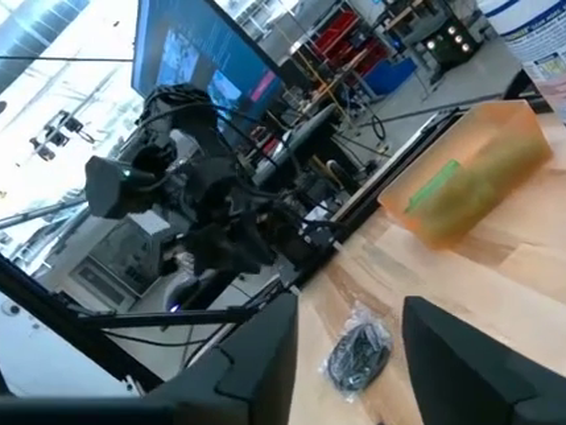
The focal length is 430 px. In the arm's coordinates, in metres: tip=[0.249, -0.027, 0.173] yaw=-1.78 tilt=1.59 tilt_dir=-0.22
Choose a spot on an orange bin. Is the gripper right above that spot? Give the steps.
Orange bin: pixel (490, 151)
Going straight down, the gripper lands: below the image
Gap right in the image ≈ 0.125 m
Gap up in the image ≈ 0.368 m
Image right, in the arm's axes = (cos(yaw), sin(yaw)) = (cos(-1.78), sin(-1.78)) = (-0.208, -0.978)
Image up, in the arm's axes = (-sin(yaw), cos(yaw)) = (0.978, -0.208)
Move = gap right × image right + gap up × image up = 0.125 × (-0.208, -0.978) + 0.368 × (0.978, -0.208) = (0.334, -0.199) m
Target = tip + move = (0.249, -0.027) + (0.334, -0.199) = (0.583, -0.226) m
Distance to move = √(0.334² + (-0.199)²) = 0.389 m
Lined up (within 0.02 m)? 0.389 ≥ 0.02, so no
